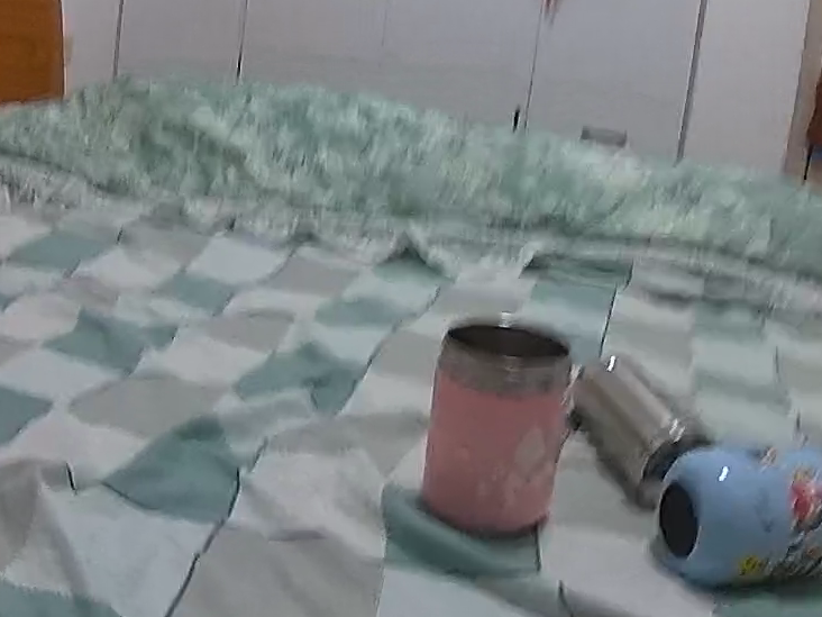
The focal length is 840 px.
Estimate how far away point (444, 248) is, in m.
1.080
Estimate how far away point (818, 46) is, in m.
1.936
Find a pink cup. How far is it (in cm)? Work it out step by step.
Location: (500, 379)
Endpoints: (432, 418), (565, 435)
Span in the image = √((565 - 432)² + (435 - 418)²) = 134 px
True span ≈ 7.8 cm
Depth = focal length × true span / span in the image = 840 × 7.8 / 134 = 48.9 cm
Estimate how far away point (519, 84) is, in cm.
212.5
